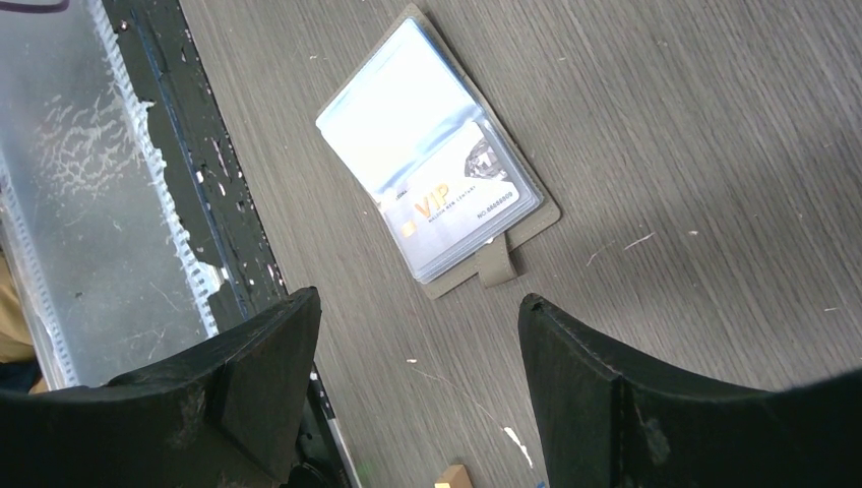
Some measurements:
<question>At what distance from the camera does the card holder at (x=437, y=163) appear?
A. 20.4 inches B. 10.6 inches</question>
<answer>B. 10.6 inches</answer>
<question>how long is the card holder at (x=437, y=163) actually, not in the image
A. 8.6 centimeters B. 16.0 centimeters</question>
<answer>B. 16.0 centimeters</answer>
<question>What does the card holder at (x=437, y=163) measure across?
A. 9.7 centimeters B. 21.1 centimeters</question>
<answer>A. 9.7 centimeters</answer>
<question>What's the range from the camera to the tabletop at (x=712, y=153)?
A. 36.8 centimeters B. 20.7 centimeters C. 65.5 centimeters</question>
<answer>B. 20.7 centimeters</answer>
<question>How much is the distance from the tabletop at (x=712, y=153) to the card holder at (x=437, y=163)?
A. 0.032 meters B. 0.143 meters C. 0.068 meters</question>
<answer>B. 0.143 meters</answer>
